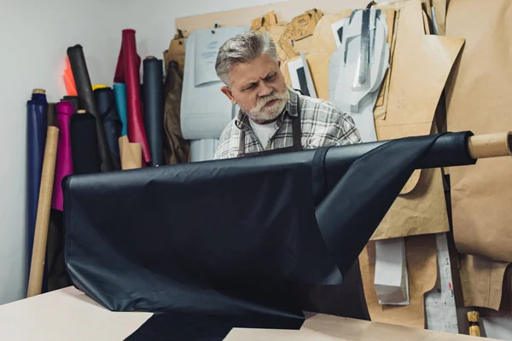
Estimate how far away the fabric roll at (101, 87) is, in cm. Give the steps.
Edge pixels: (92, 89), (107, 85)
Physical span ≈ 9.1 cm
Apparent span = √((107 − 92)² + (89 − 85)²) = 16 px
Focal length ≈ 480 px
Depth = focal length × physical span ÷ apparent span = 480 × 9.1 ÷ 16 = 273.0 cm
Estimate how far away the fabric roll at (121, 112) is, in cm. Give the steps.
Edge pixels: (118, 82), (127, 134)
Physical span ≈ 29.9 cm
Apparent span = √((127 − 118)² + (134 − 82)²) = 53 px
Depth = focal length × physical span ÷ apparent span = 480 × 29.9 ÷ 53 = 270.8 cm
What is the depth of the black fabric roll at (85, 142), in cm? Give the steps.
Edge pixels: (78, 110), (85, 174)
Physical span ≈ 33.0 cm
Apparent span = √((85 − 78)² + (174 − 110)²) = 64 px
Depth = focal length × physical span ÷ apparent span = 480 × 33.0 ÷ 64 = 247.5 cm
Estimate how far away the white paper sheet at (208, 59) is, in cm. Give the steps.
Edge pixels: (219, 27), (219, 81)
Physical span ≈ 29.2 cm
Apparent span = 81 − 27 = 54 px
Depth = focal length × physical span ÷ apparent span = 480 × 29.2 ÷ 54 = 259.6 cm
